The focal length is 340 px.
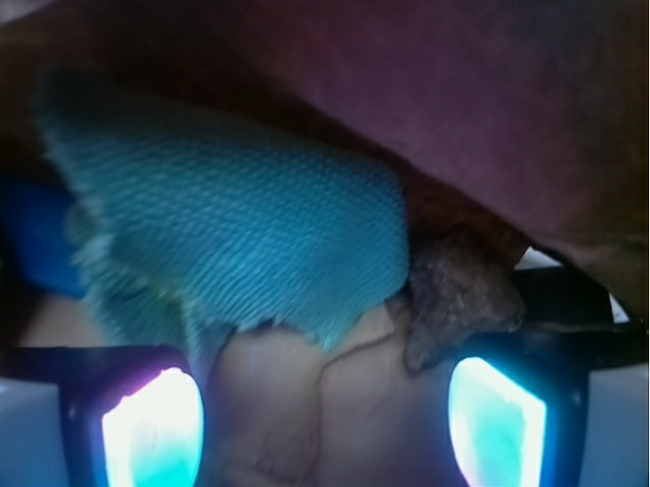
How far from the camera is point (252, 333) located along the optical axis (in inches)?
4.08

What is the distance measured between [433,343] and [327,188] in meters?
0.049

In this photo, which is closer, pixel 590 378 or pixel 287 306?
pixel 590 378

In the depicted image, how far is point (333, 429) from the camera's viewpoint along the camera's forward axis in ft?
0.312

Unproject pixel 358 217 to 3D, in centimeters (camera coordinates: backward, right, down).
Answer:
(-7.7, 1.1, -0.7)

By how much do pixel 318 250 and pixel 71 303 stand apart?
84 mm

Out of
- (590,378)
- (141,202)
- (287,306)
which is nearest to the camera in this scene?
(590,378)

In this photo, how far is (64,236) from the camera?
0.097m

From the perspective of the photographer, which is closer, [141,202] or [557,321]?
[141,202]

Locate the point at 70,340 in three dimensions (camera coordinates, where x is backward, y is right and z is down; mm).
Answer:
(-100, -74, 29)

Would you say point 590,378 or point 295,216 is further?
point 295,216

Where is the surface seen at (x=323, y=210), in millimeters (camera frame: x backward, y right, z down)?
(-73, 3, -8)

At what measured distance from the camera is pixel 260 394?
0.098 meters

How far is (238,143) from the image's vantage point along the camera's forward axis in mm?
67

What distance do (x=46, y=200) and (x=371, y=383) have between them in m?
0.114

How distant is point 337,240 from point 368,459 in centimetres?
6.4

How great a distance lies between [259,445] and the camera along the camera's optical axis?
9.4cm

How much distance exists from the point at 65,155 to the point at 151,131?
17 mm

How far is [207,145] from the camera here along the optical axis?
0.213 ft

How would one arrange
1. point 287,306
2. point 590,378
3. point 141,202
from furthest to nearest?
point 287,306
point 141,202
point 590,378

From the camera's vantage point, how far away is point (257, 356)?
0.102 meters

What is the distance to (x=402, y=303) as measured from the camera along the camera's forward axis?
0.095 metres

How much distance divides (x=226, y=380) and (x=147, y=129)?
0.072 meters
